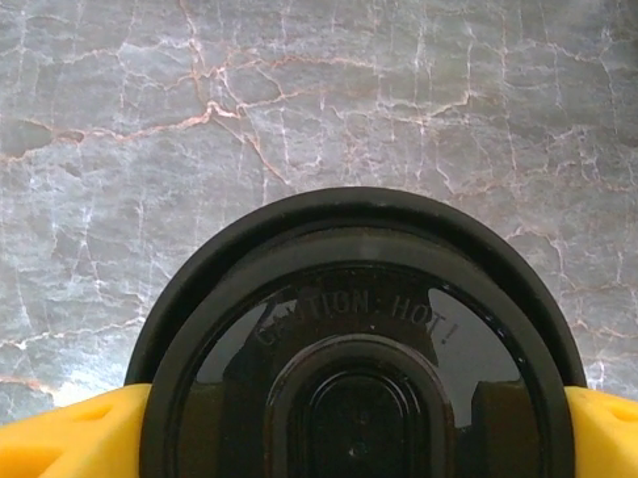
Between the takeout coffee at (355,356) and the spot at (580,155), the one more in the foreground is the takeout coffee at (355,356).
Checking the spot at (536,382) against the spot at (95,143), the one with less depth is the spot at (536,382).
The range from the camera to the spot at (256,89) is 21.3 centimetres.
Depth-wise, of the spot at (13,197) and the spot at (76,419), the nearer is the spot at (76,419).
